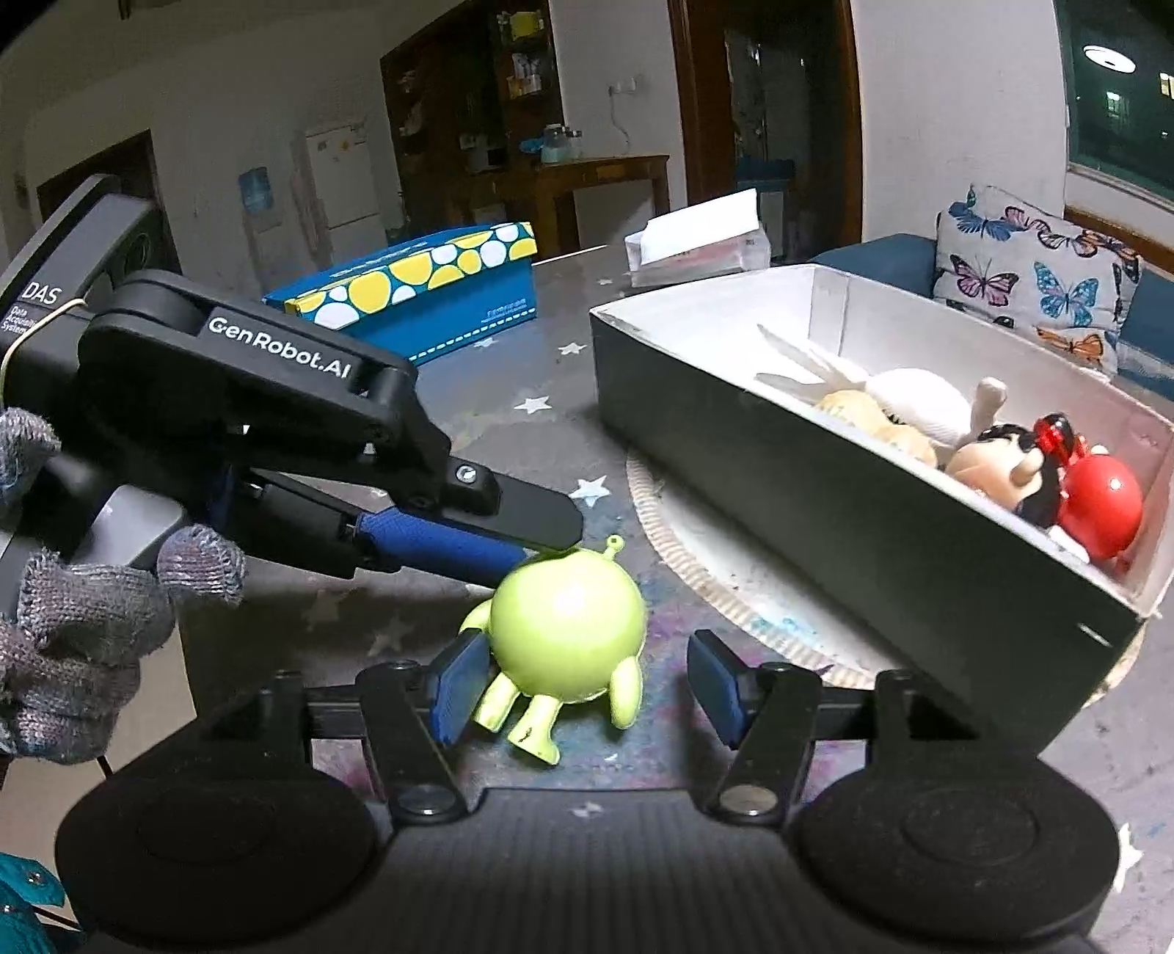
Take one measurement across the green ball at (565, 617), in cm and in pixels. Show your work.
Physical size ≈ 4.1 cm
Opposite edges: (547, 558), (590, 698)
Apparent size = √((590 − 547)² + (698 − 558)²) = 146 px
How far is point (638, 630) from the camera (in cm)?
14.3
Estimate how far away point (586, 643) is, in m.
0.13
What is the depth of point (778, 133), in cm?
293.4
